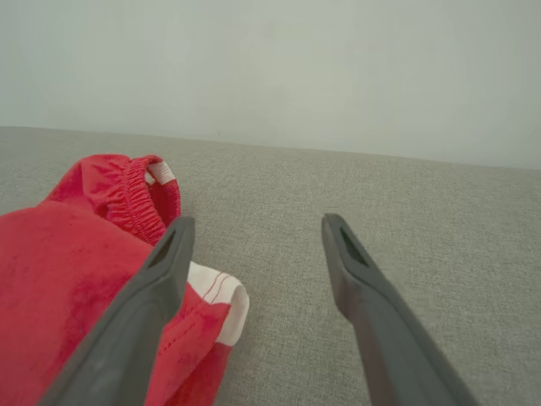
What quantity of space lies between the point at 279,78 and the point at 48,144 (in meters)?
0.339

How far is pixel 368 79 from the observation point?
468 mm

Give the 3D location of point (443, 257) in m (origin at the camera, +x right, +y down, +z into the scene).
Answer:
(0.121, 0.038, 0.220)

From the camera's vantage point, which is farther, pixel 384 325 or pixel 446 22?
pixel 446 22

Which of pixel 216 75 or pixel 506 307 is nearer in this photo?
pixel 506 307

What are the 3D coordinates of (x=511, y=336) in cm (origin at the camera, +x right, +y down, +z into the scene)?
(13.5, 7.5, 17.2)

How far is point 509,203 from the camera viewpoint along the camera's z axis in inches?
10.73

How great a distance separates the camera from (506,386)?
0.152 metres

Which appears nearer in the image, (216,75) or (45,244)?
(45,244)

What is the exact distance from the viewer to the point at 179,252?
0.093 meters

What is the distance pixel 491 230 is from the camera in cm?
24.2

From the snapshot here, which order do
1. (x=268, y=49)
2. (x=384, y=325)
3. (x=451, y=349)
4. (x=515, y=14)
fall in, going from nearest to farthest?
(x=384, y=325) → (x=451, y=349) → (x=515, y=14) → (x=268, y=49)

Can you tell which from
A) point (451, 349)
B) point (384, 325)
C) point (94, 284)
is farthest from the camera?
point (451, 349)

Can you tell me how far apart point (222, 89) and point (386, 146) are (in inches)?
11.21

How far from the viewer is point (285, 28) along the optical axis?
46.3 centimetres

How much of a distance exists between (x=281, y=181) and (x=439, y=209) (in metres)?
0.141

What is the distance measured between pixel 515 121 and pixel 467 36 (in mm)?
139

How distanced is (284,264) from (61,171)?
27.9 cm

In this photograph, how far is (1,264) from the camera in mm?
123

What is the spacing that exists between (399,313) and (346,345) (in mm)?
114

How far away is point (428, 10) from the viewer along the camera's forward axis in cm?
40.3

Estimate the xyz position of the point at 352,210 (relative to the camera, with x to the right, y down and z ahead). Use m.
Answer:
(0.069, 0.006, 0.268)

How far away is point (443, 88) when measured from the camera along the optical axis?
0.446 m
